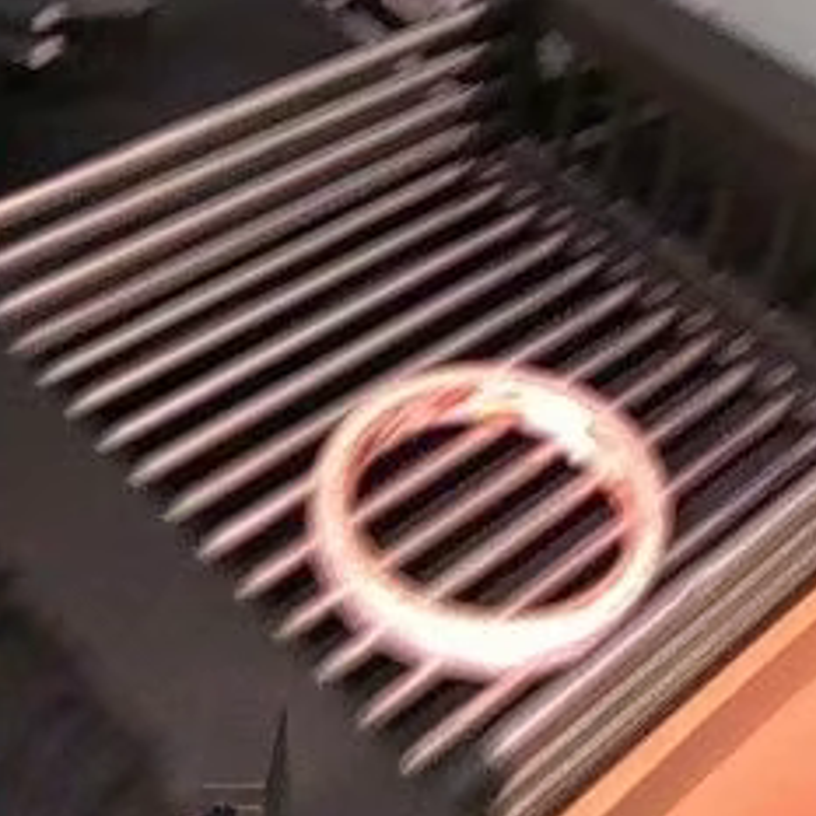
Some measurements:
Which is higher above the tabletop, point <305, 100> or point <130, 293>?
point <305, 100>
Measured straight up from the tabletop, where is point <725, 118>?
3.2 in
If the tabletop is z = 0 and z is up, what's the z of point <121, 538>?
3.4 in
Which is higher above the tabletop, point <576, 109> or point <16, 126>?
point <576, 109>
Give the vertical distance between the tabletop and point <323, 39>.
0.0 in
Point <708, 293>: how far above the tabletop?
0.7 in
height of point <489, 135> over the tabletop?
1.0 in
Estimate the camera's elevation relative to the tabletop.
11.9 in
